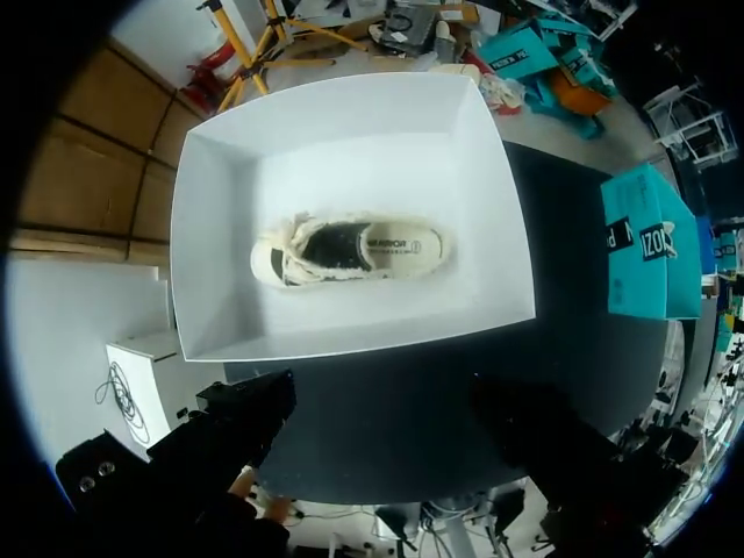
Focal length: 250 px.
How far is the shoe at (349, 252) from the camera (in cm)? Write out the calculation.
Physical span ≈ 6.8 cm
Endpoints: (347, 217), (352, 279)
Span in the image = √((352 - 347)² + (279 - 217)²) = 62 px
Depth = focal length × physical span / span in the image = 250 × 6.8 / 62 = 27.4 cm
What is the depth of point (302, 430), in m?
0.34
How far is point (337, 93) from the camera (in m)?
0.23
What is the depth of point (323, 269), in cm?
25.2
